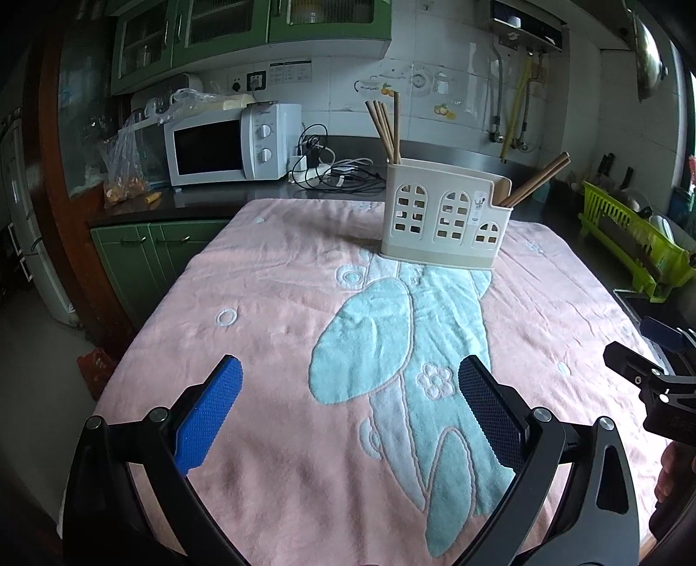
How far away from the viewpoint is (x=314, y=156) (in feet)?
2.669

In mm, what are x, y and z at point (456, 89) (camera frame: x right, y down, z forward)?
(434, -789, 835)

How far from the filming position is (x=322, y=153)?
841 millimetres

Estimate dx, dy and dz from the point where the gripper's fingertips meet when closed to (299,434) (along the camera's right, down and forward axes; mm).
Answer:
(-41, 86, 54)

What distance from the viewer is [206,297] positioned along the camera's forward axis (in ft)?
1.011

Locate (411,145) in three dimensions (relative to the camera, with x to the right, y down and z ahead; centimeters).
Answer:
(25.0, -56.1, 98.8)

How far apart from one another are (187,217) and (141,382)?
599mm

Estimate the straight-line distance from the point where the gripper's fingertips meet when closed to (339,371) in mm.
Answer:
119

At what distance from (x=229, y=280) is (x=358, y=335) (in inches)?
7.60

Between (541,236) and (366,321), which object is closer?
(366,321)

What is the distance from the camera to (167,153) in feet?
2.282

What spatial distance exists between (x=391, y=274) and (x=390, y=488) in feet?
0.888

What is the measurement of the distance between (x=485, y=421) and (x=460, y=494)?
13.0 cm

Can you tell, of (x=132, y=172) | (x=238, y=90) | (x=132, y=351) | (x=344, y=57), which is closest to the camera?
(x=132, y=351)

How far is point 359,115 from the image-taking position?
0.937 metres

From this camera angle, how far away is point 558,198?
83.7 cm

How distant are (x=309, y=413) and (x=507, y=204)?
1.222ft

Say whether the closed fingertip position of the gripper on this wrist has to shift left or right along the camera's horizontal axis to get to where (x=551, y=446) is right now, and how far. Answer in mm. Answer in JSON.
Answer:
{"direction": "right", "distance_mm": 55}

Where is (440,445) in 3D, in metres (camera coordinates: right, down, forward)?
(0.073, 0.133, 0.180)

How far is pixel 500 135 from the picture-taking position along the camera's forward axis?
908mm

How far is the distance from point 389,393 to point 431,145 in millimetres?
1052

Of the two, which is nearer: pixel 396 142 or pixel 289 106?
pixel 396 142

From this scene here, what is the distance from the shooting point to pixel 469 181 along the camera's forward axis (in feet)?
1.028

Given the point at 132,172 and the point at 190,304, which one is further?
the point at 132,172

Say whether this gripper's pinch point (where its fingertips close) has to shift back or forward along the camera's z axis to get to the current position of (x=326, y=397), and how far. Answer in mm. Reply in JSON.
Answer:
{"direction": "forward", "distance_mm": 85}

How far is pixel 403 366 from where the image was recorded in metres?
0.247

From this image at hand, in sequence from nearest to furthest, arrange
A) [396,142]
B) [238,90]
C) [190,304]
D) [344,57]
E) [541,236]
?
1. [190,304]
2. [396,142]
3. [541,236]
4. [344,57]
5. [238,90]
